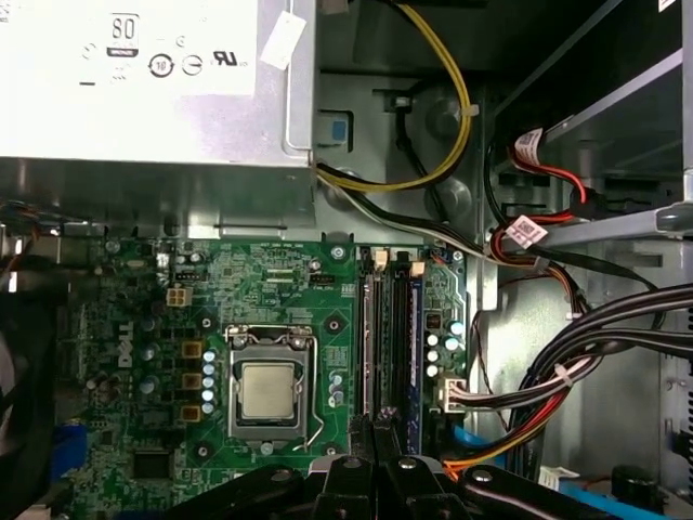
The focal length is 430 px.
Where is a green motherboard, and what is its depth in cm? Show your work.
Location: (212, 352)
Opposite edges: (75, 379), (361, 379)
Span in the image = 361 − 75 = 286 px
Actual span ≈ 16.6 cm
Distance = focal length × actual span ÷ span in the image = 430 × 16.6 ÷ 286 = 25.0 cm
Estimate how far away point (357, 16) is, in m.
0.208
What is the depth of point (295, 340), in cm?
25.4
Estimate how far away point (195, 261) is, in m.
0.246
